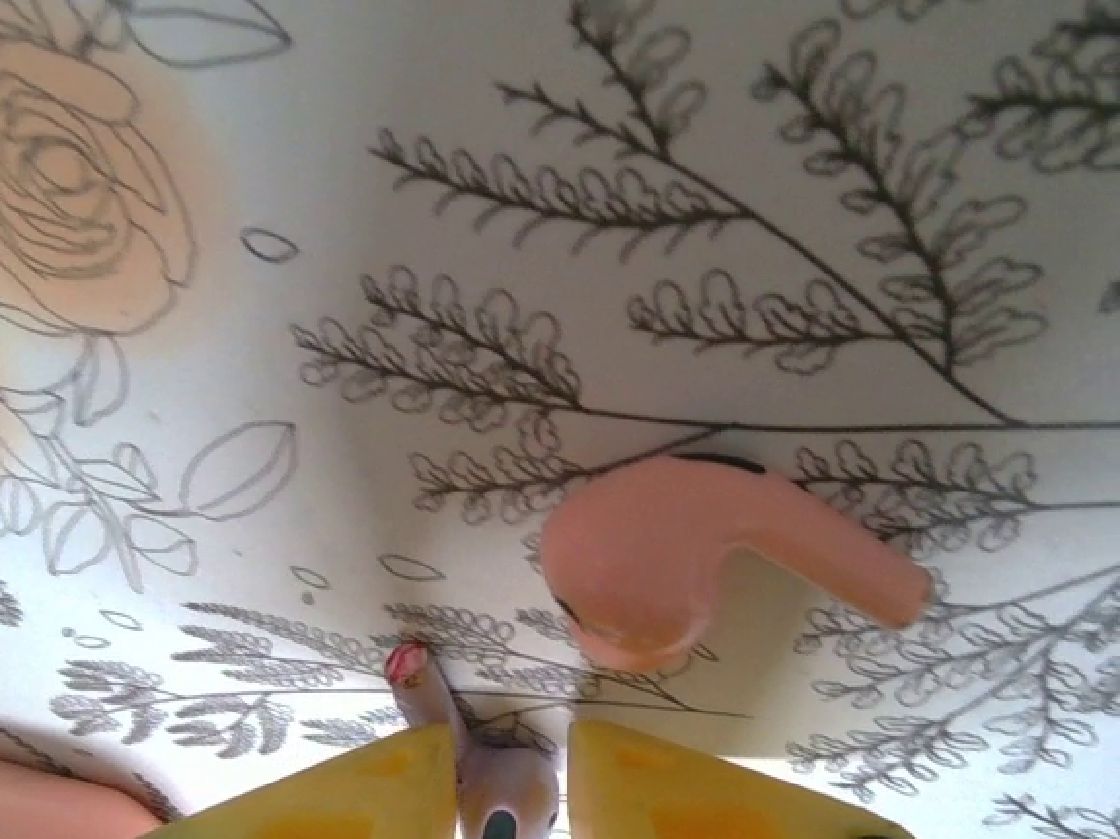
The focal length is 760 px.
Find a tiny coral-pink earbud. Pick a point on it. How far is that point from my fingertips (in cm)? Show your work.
Where the fingertips would meet: at (512, 756), depth ≈ 9.3 cm
Tiny coral-pink earbud: at (637, 544), depth ≈ 5.8 cm
Ahead = object depth − fingertip depth = 5.8 − 9.3 = -3.5 cm
Right of the fingertips ≈ 0.9 cm
Down from the fingertips ≈ -3.0 cm
Distance = √(ahead² + right² + down²) = √((-3.5)² + 0.9² + (-3.0)²) = 4.7 cm
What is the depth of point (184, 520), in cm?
8.7
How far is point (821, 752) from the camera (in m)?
0.09
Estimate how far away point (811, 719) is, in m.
0.08
